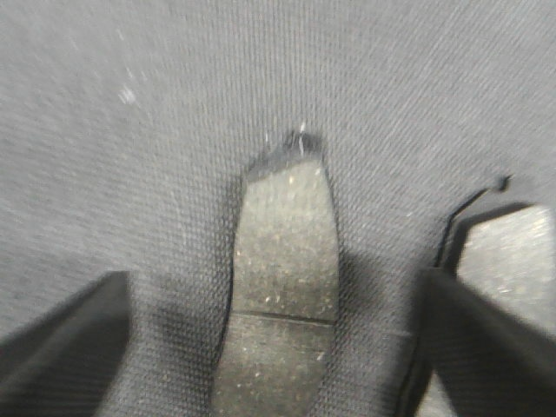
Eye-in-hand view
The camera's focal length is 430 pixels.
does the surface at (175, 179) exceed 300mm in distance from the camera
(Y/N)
N.
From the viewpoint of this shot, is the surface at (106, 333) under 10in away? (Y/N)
Y.
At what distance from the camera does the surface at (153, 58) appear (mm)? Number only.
156
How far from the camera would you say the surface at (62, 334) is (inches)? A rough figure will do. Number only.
3
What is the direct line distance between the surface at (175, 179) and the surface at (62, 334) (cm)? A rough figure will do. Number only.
8
